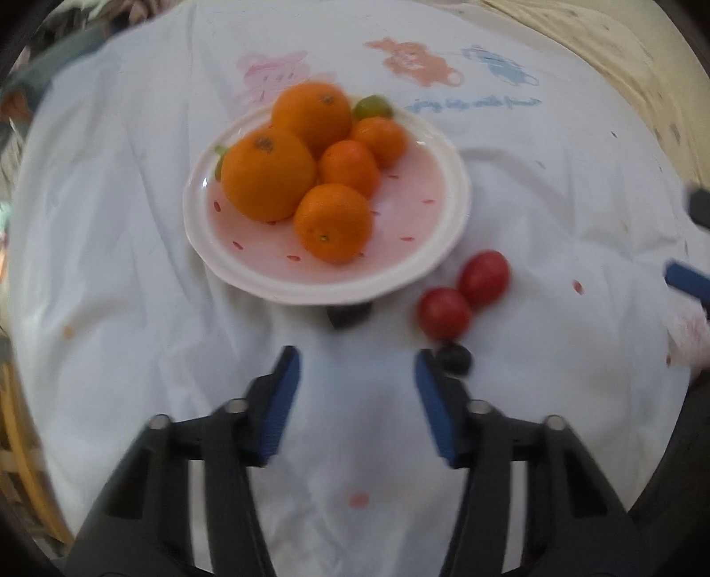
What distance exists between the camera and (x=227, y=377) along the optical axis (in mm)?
128

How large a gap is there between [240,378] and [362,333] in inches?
2.84

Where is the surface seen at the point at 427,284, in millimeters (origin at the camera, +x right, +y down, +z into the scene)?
(43, 0, 161)

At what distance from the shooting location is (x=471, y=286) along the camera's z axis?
0.148m

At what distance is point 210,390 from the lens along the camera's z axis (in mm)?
122

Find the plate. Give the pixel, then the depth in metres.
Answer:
[453,209], 0.163 metres

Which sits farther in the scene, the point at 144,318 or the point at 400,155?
the point at 400,155

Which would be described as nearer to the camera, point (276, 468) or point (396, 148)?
point (276, 468)

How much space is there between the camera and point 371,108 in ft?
0.595

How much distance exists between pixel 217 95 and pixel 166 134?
0.071 meters

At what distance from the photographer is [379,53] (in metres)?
0.252

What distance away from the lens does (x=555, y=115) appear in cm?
24.0

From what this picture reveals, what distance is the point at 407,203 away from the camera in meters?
0.187

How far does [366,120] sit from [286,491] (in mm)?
239

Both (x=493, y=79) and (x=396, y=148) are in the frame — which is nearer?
(x=396, y=148)

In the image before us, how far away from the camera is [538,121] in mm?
230

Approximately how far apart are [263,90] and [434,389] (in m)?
0.304

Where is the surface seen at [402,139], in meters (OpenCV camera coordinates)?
(0.034, -0.106, 0.178)
